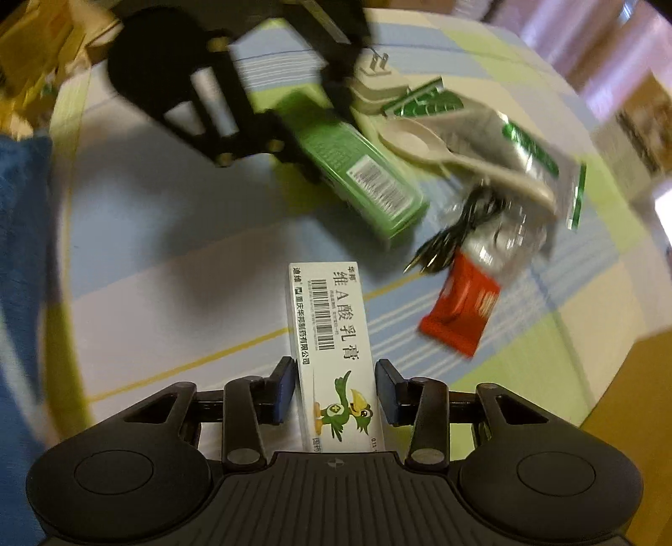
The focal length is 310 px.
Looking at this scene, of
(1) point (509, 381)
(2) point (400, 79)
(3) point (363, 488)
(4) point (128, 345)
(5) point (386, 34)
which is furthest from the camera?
(5) point (386, 34)

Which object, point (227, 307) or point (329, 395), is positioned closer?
point (329, 395)

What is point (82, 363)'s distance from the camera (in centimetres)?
14.2

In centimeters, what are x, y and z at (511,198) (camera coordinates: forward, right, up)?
(19.0, 12.5, 6.5)

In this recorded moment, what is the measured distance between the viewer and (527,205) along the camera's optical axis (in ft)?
0.616

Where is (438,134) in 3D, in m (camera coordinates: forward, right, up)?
(0.213, 0.080, 0.120)

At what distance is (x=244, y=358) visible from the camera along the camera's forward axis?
0.161m

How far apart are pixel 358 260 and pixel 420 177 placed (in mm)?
93

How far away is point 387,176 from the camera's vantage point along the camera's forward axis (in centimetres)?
15.1

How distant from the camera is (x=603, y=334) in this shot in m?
0.210

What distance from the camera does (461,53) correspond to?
1.078ft

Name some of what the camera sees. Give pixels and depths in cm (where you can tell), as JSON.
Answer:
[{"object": "white plug", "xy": [374, 80], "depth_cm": 23.0}, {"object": "green bird", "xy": [338, 409], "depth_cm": 12.6}, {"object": "silver-green pouch", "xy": [513, 143], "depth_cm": 18.3}, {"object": "red packet", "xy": [462, 311], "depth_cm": 17.5}, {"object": "clear bag", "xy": [495, 242]}]

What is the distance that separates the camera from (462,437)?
6.42 inches

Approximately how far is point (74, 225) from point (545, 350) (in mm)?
359

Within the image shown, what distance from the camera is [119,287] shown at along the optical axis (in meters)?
0.160

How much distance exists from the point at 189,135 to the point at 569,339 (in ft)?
0.946

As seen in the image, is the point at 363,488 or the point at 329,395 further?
the point at 329,395

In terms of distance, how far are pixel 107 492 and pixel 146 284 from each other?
0.151m
